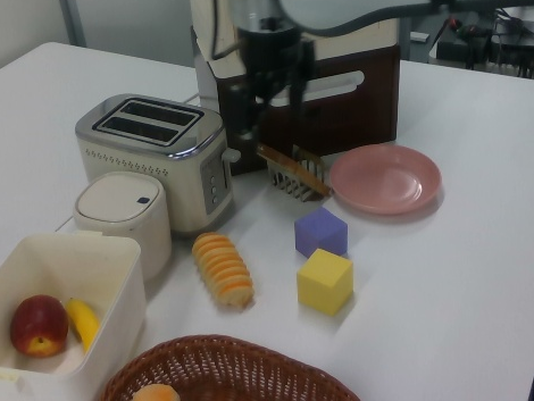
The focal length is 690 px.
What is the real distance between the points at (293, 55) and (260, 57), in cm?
3.8
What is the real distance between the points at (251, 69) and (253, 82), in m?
0.015
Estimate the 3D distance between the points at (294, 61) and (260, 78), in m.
0.043
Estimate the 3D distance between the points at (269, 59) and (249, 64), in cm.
2.7
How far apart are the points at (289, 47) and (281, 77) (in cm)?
6.7
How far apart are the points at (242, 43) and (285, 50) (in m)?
0.049
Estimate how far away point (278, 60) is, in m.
0.763
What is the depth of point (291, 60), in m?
0.771
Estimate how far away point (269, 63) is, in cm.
76.4
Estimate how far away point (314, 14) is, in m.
0.590
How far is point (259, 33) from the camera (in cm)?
77.3
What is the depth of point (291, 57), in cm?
76.9
